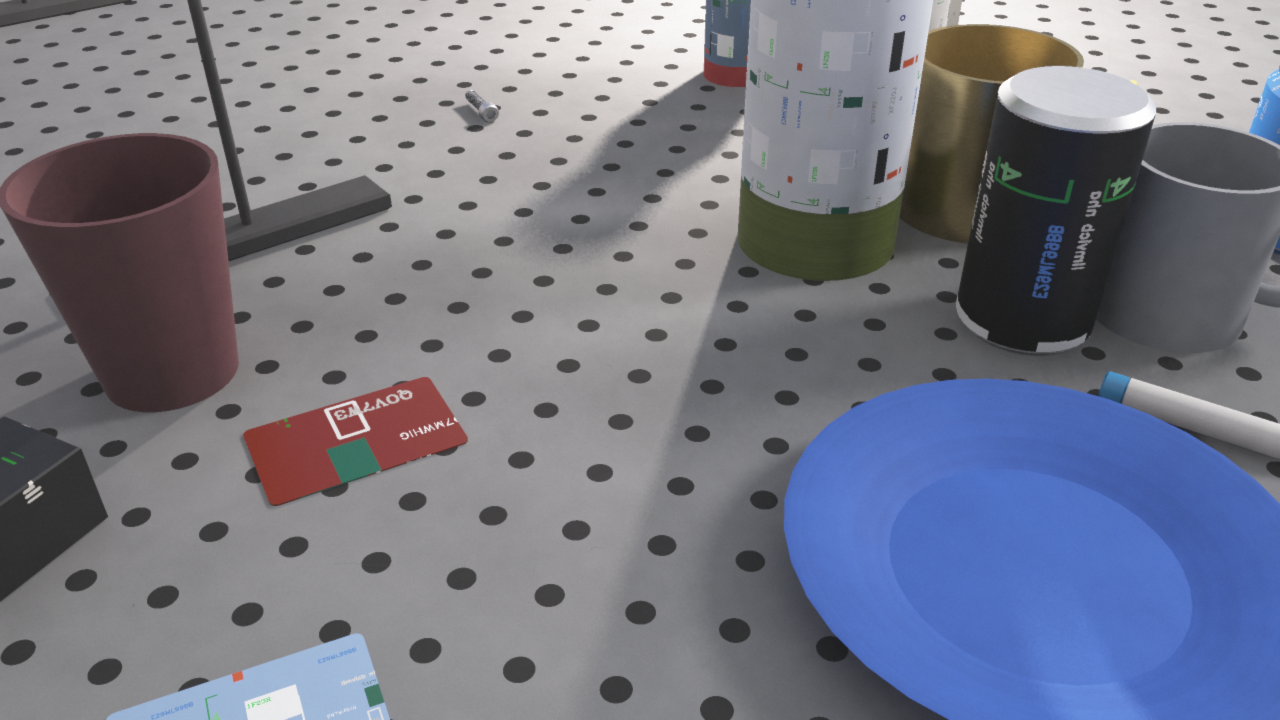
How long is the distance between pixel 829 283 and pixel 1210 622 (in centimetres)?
25.6

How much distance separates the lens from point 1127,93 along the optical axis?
1.573 ft

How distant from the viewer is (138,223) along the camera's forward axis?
0.434 metres

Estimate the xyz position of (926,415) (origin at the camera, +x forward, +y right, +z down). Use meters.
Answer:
(0.470, 0.122, 0.024)

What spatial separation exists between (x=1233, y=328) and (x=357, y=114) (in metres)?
0.556

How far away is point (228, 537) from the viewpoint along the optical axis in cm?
43.3

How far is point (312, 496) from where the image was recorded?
452 millimetres

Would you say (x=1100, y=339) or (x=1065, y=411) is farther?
(x=1100, y=339)

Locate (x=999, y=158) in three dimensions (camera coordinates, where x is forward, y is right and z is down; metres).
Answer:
(0.491, 0.160, -0.090)

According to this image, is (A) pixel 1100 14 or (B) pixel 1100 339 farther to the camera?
(A) pixel 1100 14

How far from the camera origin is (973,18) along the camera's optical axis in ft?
3.008

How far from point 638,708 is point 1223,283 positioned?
340 millimetres

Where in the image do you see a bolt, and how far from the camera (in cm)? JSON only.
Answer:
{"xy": [483, 106], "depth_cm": 74.4}

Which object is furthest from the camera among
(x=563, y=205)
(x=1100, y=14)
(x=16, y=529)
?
(x=1100, y=14)

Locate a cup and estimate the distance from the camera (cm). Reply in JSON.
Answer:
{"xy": [136, 266], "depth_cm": 44.5}

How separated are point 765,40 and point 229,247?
1.002 feet

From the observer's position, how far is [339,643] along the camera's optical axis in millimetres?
390

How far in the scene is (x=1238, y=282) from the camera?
51.0 centimetres

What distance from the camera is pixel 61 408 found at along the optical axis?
0.499 metres
